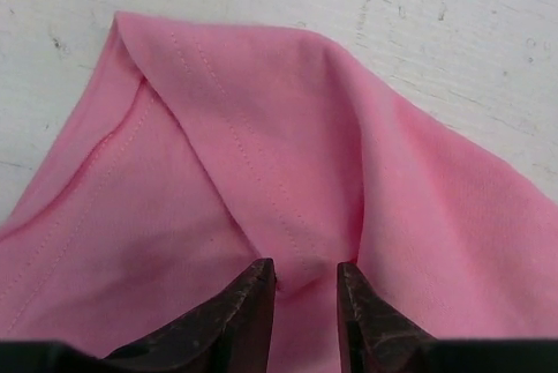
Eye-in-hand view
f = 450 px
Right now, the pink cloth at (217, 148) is 5 cm from the gripper tips.
